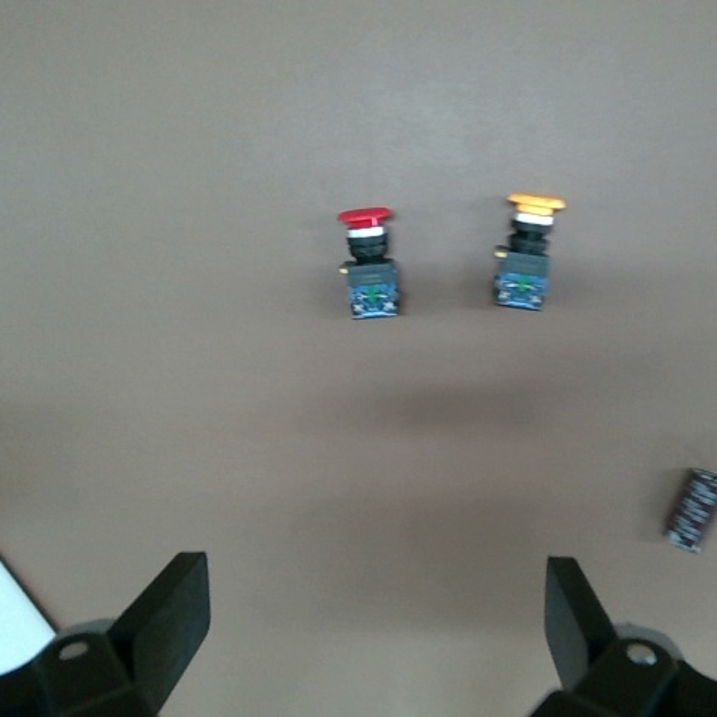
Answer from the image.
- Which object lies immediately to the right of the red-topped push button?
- The yellow-topped push button is immediately to its right.
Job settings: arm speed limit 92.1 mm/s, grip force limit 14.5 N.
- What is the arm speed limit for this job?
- The arm speed limit is 92.1 mm/s.
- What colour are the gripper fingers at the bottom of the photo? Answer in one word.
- Black
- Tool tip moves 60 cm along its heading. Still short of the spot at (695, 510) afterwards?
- no
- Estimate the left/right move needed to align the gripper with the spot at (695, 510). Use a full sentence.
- The lateral move that lines the hand up with the spot at (695, 510) is 23.1 cm to the right.
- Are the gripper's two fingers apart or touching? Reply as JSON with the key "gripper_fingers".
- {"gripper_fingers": "apart"}
